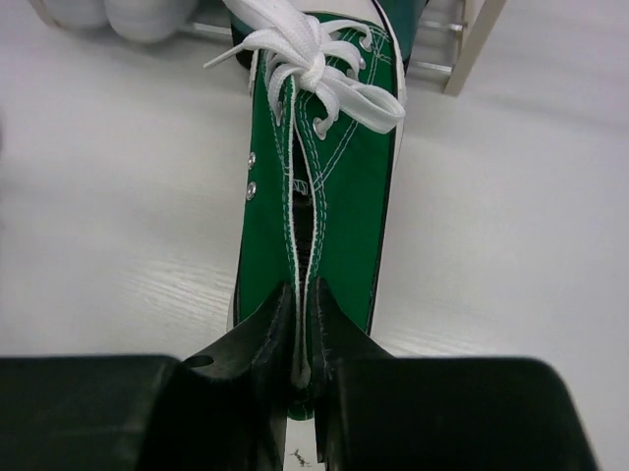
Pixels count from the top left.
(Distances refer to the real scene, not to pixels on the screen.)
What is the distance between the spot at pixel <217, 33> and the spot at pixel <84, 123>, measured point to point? 16.9 cm
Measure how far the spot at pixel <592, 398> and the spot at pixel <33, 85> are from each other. 58.7 cm
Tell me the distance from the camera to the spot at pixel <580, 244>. 34.3 cm
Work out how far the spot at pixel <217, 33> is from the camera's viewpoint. 42.0 cm
